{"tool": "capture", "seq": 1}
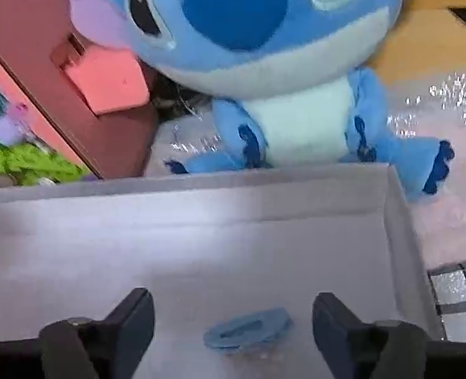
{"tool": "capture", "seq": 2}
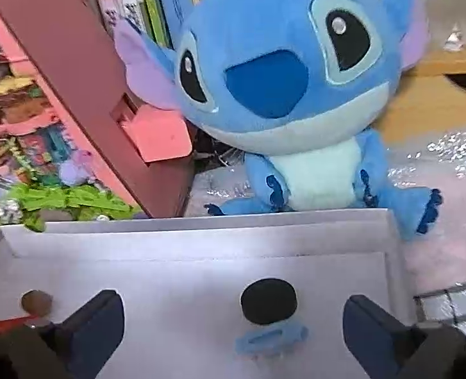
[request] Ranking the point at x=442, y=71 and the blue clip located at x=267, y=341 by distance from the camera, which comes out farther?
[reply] the point at x=442, y=71
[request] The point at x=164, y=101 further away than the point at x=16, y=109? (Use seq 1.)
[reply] yes
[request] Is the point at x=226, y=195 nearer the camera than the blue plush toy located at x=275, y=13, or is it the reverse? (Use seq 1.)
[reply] the blue plush toy located at x=275, y=13
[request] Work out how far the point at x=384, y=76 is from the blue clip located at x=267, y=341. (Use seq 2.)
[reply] 16.5 cm
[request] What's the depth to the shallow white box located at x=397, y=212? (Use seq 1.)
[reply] 22.0 cm
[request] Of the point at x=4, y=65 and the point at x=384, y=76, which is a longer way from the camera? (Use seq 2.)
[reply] the point at x=4, y=65
